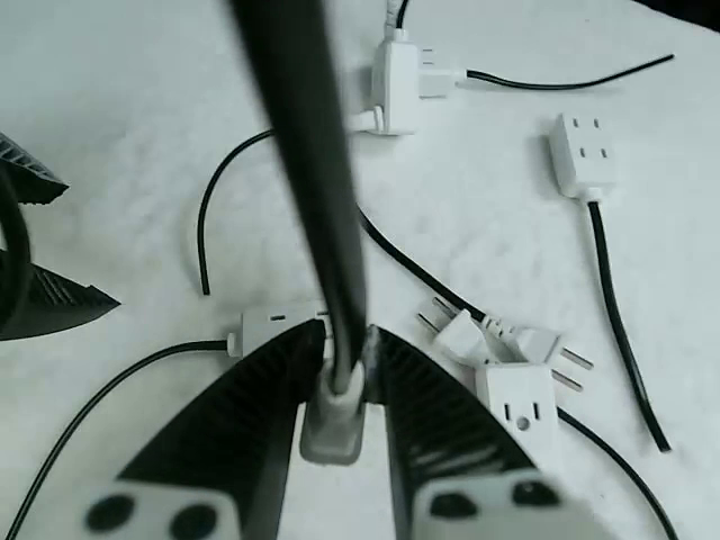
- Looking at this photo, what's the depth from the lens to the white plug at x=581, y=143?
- 28.6 centimeters.
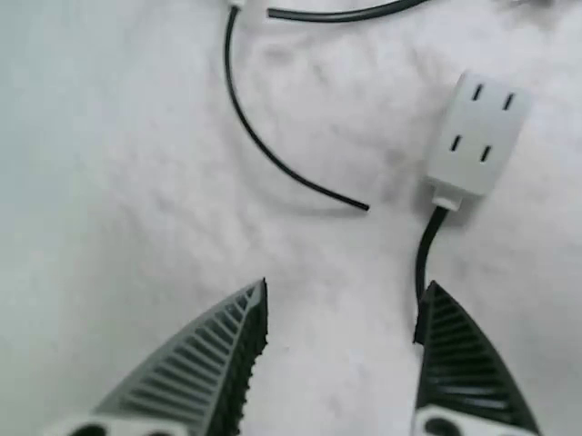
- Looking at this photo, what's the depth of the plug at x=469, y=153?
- 16.9 centimeters.
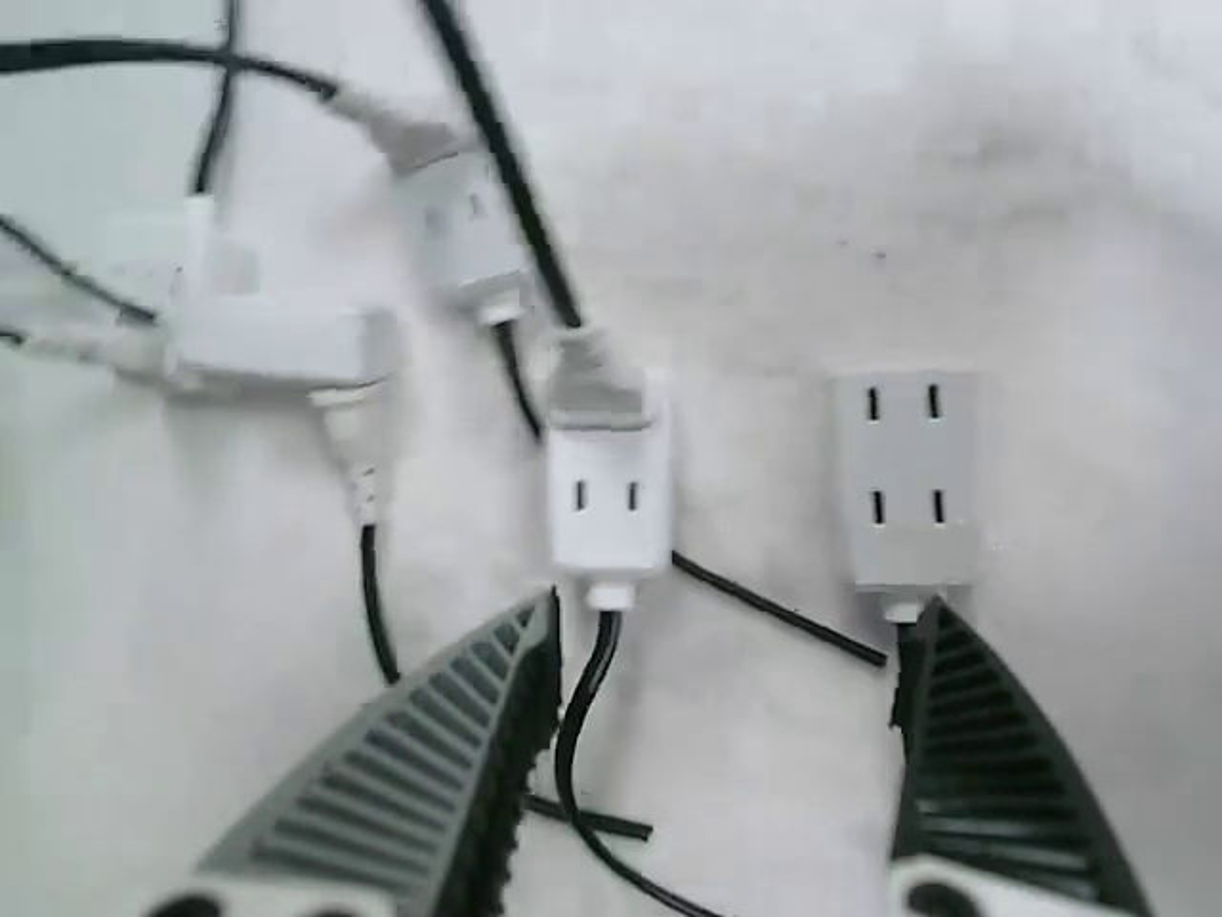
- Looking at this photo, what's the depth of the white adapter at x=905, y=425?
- 20.2 centimeters.
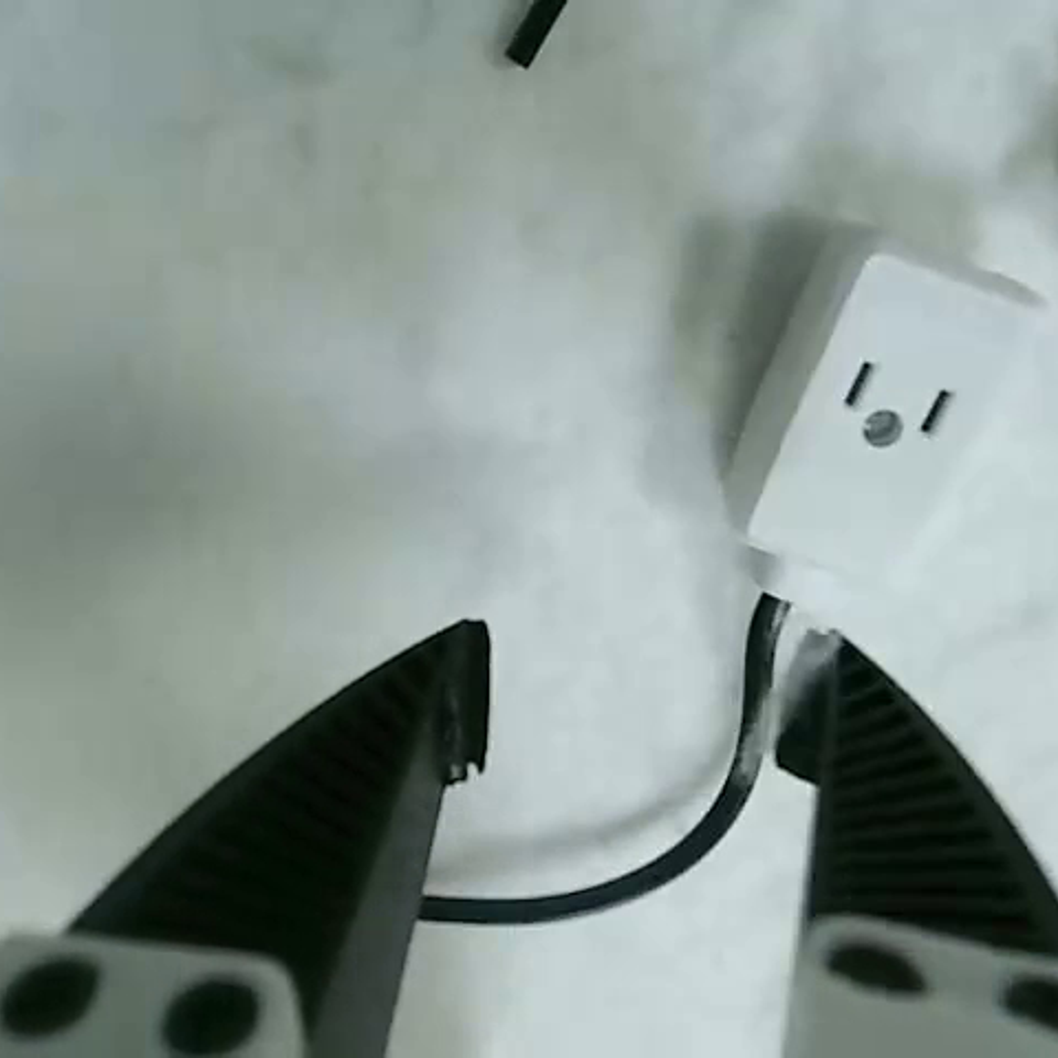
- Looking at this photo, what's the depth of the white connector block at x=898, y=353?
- 14.6 centimeters.
